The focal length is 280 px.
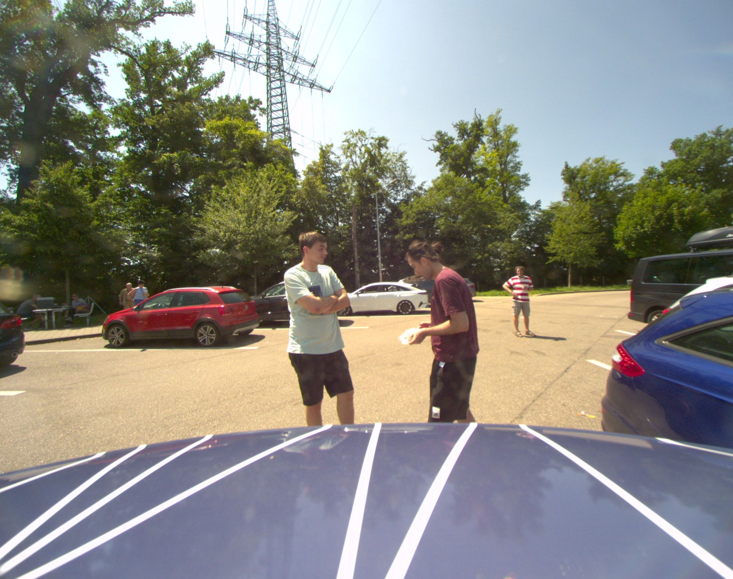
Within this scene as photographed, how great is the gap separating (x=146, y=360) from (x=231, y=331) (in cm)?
182

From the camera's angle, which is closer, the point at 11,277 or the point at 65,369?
the point at 65,369

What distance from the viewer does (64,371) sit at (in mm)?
6114

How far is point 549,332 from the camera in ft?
25.4

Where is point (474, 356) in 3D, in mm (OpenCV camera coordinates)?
(728, 445, 1858)

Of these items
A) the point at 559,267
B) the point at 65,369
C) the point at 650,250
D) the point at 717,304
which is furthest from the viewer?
the point at 559,267

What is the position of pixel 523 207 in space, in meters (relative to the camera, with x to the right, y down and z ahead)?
(19.47, -10.11, 33.65)

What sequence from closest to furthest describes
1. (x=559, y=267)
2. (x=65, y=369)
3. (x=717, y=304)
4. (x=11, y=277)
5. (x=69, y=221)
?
(x=717, y=304)
(x=65, y=369)
(x=69, y=221)
(x=11, y=277)
(x=559, y=267)

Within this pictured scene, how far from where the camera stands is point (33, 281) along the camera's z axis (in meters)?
17.0

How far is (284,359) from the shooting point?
2119 millimetres

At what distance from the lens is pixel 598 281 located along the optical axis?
3595cm

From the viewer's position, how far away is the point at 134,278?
1921cm

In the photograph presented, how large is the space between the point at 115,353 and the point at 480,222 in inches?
1131

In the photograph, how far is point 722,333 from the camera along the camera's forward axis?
1.37 metres

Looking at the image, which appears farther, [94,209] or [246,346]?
[94,209]

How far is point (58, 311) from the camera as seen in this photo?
37.2 feet

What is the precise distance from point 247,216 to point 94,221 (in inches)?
253

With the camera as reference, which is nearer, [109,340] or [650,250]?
[109,340]

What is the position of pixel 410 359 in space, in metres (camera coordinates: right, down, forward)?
(0.31, 0.47, 1.91)

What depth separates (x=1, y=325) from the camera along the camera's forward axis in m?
5.62

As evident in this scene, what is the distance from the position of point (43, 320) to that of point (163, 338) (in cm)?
680

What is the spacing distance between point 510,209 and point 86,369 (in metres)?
36.8

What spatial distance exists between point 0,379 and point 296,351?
24.8ft
